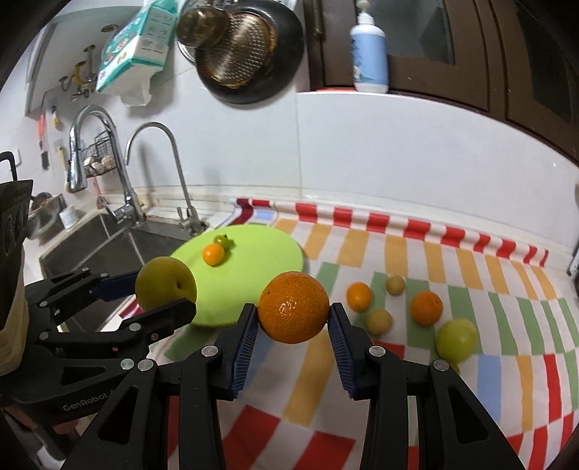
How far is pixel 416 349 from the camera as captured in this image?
199 mm

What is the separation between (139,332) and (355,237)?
35.5cm

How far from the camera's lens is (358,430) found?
140 millimetres

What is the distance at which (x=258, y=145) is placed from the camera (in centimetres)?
40.4

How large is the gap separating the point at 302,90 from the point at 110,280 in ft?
1.333

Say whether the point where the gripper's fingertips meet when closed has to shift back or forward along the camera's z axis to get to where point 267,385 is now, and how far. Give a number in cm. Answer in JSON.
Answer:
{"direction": "forward", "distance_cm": 5.7}

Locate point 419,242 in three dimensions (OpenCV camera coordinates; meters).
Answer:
(0.228, -0.012, 0.357)

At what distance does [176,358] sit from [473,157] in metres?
0.519

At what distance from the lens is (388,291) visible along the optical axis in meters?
0.269

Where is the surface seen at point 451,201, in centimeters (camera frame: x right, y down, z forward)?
(28.5, -8.5, 32.1)

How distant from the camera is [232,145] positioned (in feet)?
1.393

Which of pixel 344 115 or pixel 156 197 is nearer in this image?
pixel 344 115

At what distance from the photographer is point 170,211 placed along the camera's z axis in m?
0.558

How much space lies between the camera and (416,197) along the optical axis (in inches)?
13.68

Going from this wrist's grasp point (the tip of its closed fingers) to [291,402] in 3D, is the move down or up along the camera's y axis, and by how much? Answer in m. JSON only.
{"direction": "down", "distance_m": 0.105}

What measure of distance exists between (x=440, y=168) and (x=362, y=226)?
18.3cm

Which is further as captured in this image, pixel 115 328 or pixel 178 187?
pixel 178 187

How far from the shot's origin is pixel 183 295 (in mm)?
140

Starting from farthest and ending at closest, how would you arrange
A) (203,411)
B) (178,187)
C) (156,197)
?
(156,197)
(178,187)
(203,411)

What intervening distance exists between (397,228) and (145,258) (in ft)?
1.695

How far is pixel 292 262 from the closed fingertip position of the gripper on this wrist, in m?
0.183

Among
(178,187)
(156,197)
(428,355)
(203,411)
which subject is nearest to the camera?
(203,411)

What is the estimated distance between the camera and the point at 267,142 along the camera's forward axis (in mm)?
394

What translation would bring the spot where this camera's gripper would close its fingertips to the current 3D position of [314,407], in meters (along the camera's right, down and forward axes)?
(0.018, 0.108, 0.035)

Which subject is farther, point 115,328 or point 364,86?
point 364,86

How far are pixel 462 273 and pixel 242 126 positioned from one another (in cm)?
48.2

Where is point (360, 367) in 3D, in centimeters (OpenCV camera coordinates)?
(2.3, 4.1, 6.7)
